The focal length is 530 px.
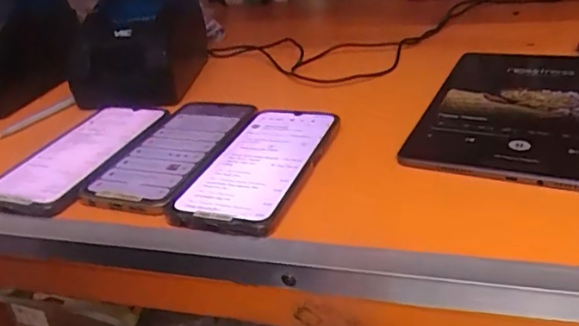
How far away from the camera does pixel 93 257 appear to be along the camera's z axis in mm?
354

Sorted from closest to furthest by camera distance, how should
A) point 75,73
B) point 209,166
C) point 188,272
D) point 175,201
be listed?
point 188,272
point 175,201
point 209,166
point 75,73

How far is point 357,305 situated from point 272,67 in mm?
399

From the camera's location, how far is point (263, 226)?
338mm

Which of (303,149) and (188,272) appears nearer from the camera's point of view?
(188,272)

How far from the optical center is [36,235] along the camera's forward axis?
365 millimetres

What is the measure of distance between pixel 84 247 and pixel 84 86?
269 mm

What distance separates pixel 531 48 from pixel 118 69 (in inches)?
17.99

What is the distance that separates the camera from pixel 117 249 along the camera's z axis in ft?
1.133

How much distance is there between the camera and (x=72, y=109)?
0.581 meters

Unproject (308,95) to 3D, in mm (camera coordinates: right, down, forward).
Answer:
(21, -76, 596)

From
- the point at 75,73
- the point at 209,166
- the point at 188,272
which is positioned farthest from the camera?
the point at 75,73

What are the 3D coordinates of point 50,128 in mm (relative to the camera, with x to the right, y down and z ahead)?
(-271, -39, 600)

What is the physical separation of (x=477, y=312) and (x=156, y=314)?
0.539 m

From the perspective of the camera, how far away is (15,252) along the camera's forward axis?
374 mm

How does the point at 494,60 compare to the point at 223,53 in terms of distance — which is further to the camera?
the point at 223,53

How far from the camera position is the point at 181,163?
1.379 feet

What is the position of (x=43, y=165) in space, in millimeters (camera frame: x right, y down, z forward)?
(-205, 2, 441)

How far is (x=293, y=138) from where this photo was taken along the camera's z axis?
437 mm

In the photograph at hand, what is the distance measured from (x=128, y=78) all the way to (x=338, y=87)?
0.224 metres

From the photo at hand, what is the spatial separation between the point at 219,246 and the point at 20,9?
18.60 inches

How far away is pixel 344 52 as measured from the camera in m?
0.684

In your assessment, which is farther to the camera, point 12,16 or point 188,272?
point 12,16
